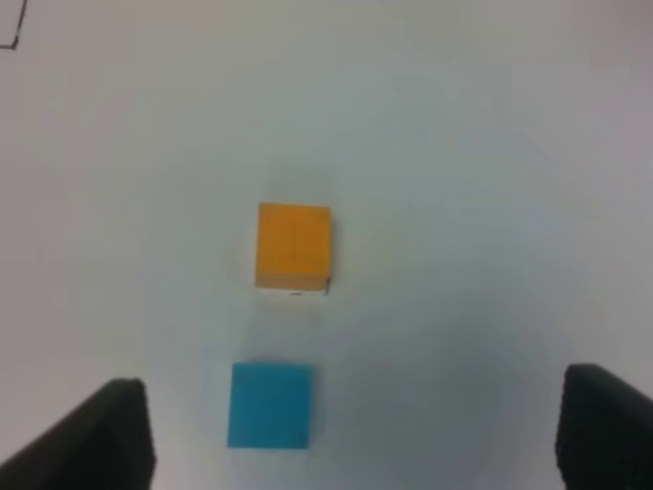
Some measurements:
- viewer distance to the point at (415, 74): 432 mm
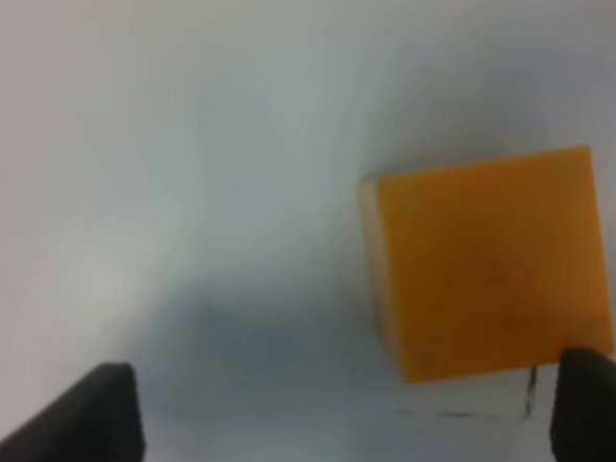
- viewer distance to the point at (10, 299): 155 mm
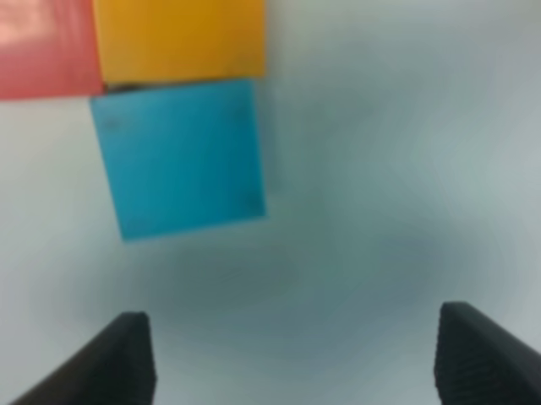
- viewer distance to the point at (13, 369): 183 mm
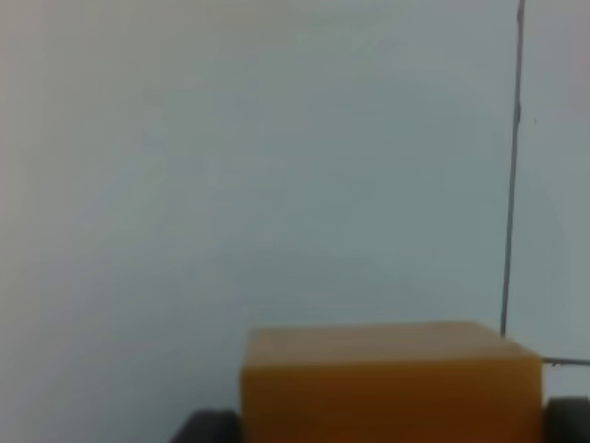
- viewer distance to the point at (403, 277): 325 mm
